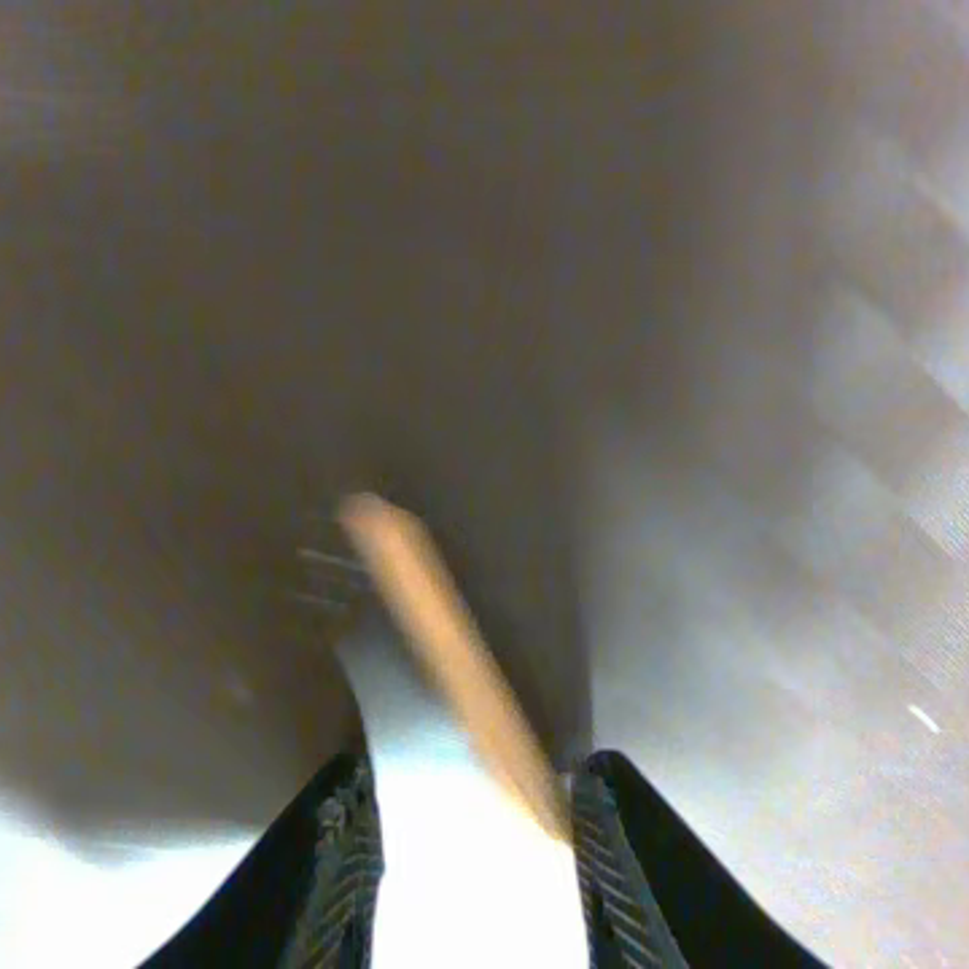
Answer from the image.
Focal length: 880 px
- wrist camera: gripper needs up or down to point at the thin wooden chopstick?
- Up
- what is distance of the thin wooden chopstick to the camera
- 3.7in
